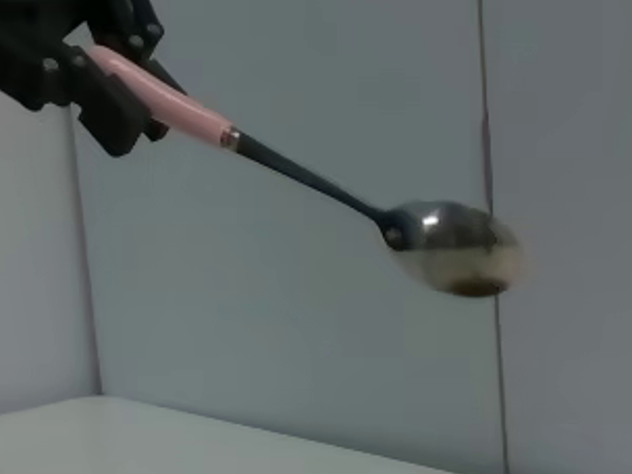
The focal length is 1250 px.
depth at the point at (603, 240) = 62.9 centimeters
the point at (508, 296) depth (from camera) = 67.9 centimeters
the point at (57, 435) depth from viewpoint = 86.8 centimeters
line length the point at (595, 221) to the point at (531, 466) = 14.1 centimeters
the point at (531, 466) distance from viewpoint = 68.0 centimeters
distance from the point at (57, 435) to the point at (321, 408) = 19.9 centimeters
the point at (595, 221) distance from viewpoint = 63.1 centimeters
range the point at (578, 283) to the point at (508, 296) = 4.7 centimeters
